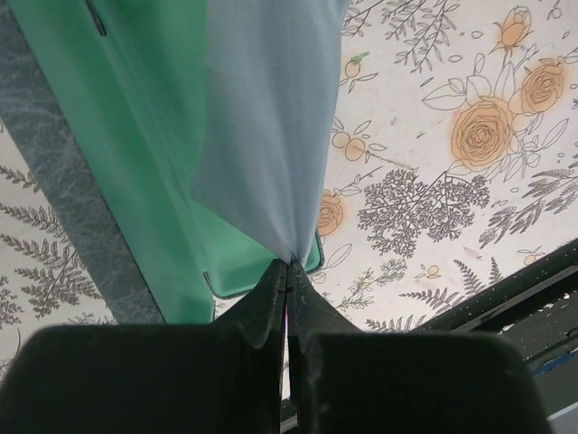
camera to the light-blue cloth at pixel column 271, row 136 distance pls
Approx. 130 mm
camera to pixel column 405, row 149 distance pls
Approx. 202 mm
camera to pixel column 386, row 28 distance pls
Approx. 177 mm
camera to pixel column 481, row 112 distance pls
Approx. 201 mm
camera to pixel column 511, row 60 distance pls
Approx. 192 mm
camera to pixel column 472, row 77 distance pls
Approx. 192 mm
